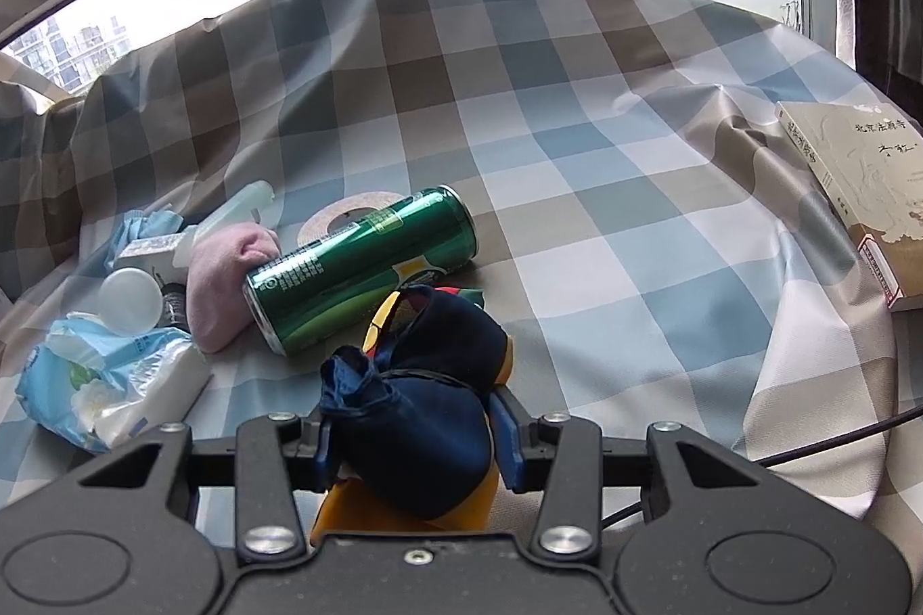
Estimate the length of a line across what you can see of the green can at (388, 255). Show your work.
True size ≈ 14.0 cm
Opposite edges: (256, 320), (470, 216)
Apparent size = √((470 − 256)² + (320 − 216)²) = 238 px
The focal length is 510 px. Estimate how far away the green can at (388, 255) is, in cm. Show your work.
Depth = focal length × true size ÷ apparent size = 510 × 14.0 ÷ 238 = 30.0 cm
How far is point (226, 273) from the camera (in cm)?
29.6
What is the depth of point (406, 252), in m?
0.29
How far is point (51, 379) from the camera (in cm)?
24.9
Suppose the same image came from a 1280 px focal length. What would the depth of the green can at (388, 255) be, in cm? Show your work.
Depth = focal length × true size ÷ apparent size = 1280 × 14.0 ÷ 238 = 75.3 cm
